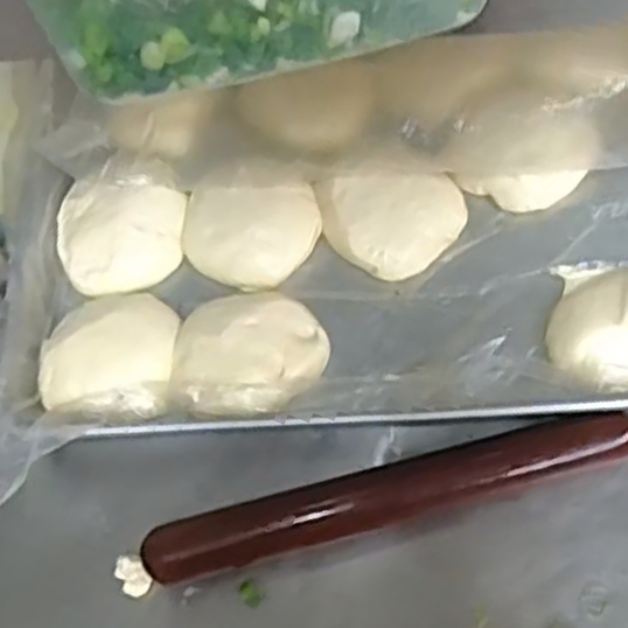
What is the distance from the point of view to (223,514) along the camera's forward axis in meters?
0.56

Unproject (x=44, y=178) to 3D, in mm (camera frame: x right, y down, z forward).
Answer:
(-209, -105, 707)

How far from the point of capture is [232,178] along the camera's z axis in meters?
0.67

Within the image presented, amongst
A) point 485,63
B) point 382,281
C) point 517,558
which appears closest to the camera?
point 517,558

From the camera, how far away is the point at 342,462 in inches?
23.79

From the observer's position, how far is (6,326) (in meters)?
0.62

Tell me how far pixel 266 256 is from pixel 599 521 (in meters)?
0.31

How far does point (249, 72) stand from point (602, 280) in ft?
1.16

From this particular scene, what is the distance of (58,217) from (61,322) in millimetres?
88

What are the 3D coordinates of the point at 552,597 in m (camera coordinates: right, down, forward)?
(0.150, 0.178, 0.528)

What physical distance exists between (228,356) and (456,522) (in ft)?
0.63

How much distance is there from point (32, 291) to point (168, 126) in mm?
172

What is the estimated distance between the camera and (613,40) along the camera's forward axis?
2.354 feet

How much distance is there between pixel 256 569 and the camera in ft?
1.84

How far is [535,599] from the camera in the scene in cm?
53.0

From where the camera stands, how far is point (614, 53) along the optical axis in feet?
2.34

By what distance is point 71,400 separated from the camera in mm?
603

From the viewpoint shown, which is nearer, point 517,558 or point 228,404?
point 517,558

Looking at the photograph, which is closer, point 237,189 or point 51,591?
point 51,591

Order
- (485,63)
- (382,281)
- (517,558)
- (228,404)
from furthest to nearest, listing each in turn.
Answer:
1. (485,63)
2. (382,281)
3. (228,404)
4. (517,558)

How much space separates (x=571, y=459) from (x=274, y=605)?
217mm

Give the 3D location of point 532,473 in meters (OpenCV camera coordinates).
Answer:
(0.146, 0.106, 0.564)

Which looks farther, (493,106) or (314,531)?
(493,106)
